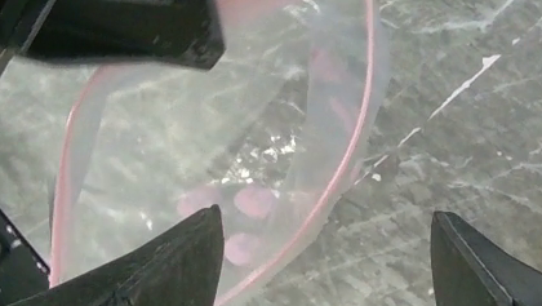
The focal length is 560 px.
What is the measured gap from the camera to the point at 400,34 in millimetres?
527

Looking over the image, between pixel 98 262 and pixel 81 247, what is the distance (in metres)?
0.019

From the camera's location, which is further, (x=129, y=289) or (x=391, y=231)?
(x=391, y=231)

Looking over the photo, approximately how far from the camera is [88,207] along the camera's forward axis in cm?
48.7

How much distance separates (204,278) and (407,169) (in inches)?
15.44

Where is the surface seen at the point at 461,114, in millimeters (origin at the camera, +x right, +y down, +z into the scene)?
(181, -37, 514)

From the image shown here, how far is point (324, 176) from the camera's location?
0.497m

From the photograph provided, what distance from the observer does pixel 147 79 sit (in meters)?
0.509

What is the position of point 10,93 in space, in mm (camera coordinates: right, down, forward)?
(-216, -50, 502)

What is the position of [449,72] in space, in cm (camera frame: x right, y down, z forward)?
(17.2, -7.7, 52.1)

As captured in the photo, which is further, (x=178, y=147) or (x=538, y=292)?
(x=178, y=147)

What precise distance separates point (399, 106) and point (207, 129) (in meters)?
0.176

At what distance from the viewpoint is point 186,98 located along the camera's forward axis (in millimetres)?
507

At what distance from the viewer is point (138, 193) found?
1.608 feet

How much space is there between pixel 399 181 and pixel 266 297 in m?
0.155

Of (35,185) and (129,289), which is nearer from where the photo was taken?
(129,289)

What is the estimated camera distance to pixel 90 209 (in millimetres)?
487

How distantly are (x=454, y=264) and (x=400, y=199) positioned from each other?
39.7 cm

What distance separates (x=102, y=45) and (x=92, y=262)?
0.338 meters

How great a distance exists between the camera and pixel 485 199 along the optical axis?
19.66 inches

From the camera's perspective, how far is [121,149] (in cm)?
49.7

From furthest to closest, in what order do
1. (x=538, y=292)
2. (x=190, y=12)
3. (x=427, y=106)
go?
(x=427, y=106) > (x=190, y=12) > (x=538, y=292)

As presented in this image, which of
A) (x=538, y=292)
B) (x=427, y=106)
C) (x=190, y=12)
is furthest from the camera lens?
(x=427, y=106)
